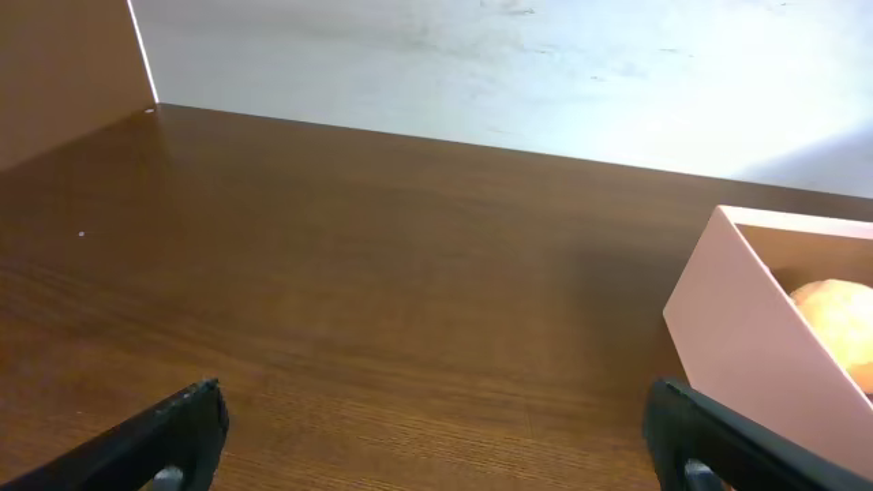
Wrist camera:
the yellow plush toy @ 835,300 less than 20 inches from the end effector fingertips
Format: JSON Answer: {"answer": true}
